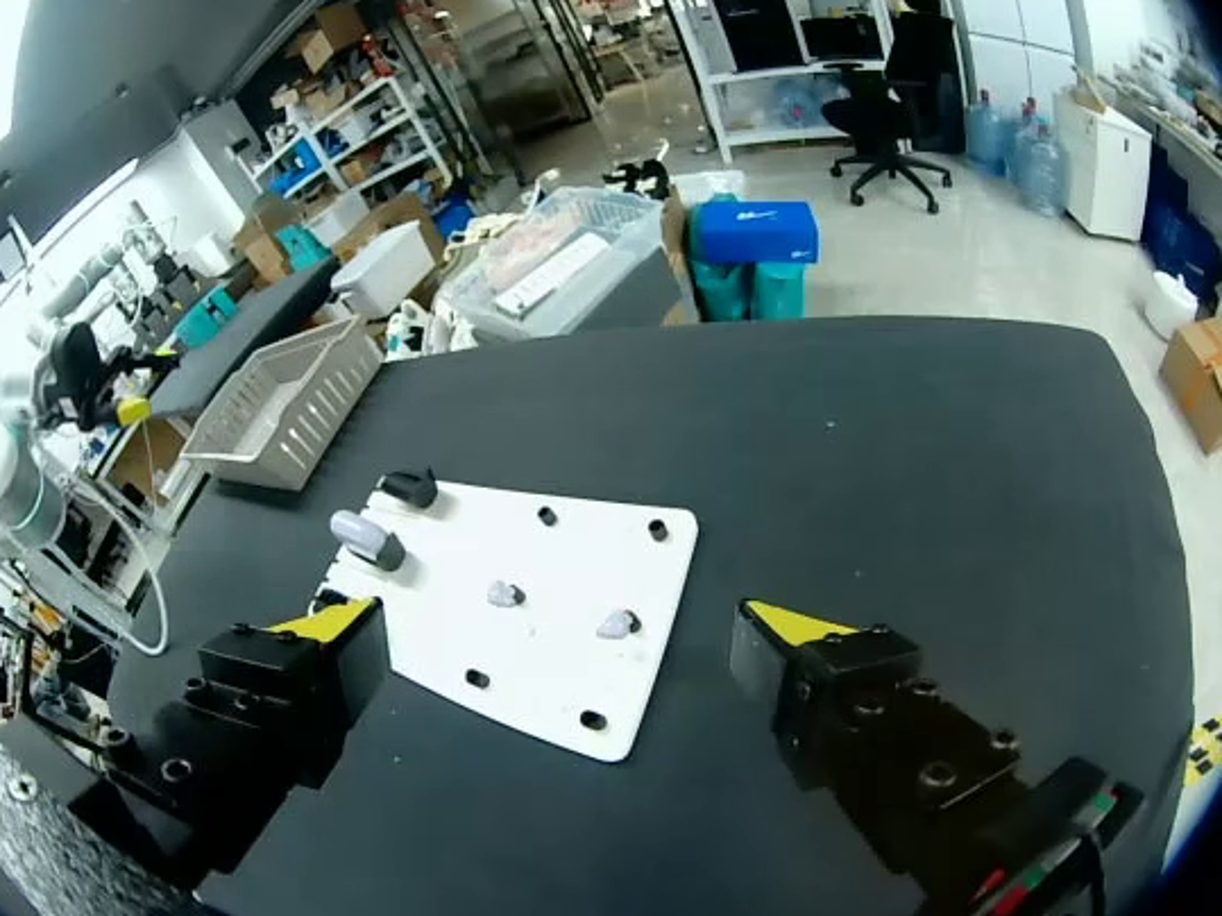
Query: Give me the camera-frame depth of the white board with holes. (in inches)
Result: 11.1 inches
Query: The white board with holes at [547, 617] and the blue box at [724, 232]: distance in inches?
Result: 45.6 inches
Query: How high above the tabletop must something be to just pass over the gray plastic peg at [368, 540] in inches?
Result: 2.3 inches
